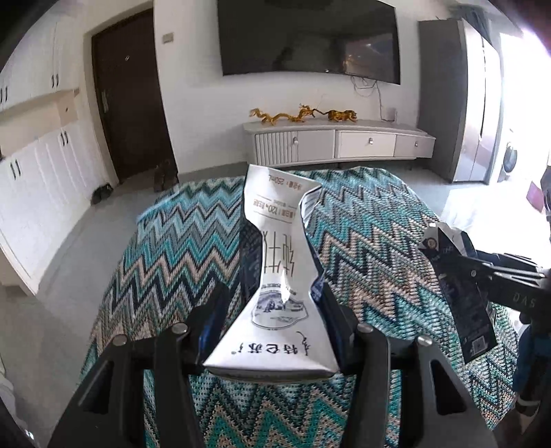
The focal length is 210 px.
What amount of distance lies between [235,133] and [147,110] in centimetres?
113.6

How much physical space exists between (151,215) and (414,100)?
7.998ft

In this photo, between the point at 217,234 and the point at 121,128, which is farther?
the point at 121,128

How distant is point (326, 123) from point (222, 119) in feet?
2.520

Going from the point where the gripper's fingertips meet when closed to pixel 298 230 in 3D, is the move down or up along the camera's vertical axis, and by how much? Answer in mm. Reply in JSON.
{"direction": "up", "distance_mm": 36}

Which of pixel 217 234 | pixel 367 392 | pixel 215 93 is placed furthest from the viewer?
pixel 215 93

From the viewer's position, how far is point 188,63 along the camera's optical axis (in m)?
1.080

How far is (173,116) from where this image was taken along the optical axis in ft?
4.326

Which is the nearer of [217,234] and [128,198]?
[217,234]

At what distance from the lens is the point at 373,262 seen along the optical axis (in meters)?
0.266

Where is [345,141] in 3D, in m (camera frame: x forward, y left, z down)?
(1.419, -0.545, -0.682)

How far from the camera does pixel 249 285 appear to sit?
0.338ft

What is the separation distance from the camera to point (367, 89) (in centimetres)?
141.5

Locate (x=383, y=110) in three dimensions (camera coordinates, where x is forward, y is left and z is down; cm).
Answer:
(154.9, -104.1, -115.0)

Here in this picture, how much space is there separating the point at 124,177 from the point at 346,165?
2.426 meters

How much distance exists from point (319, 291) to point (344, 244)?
0.214m

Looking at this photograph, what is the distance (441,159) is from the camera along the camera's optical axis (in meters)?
1.503

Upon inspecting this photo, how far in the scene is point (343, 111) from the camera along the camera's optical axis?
1509 millimetres

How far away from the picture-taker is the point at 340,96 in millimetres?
1432

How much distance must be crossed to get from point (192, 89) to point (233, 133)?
0.489m

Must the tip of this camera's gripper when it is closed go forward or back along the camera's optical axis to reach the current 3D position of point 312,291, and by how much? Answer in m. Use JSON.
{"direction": "back", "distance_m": 0.031}

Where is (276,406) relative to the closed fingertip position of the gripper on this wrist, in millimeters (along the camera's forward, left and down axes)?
(9, -3, 118)

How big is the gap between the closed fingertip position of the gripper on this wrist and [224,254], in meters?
0.180

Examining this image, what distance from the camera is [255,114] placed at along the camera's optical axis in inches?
52.17

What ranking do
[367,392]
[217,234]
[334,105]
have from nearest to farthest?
[367,392] → [217,234] → [334,105]

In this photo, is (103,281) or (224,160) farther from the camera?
(224,160)

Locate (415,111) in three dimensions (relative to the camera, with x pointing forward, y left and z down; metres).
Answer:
(1.578, -1.496, -1.271)
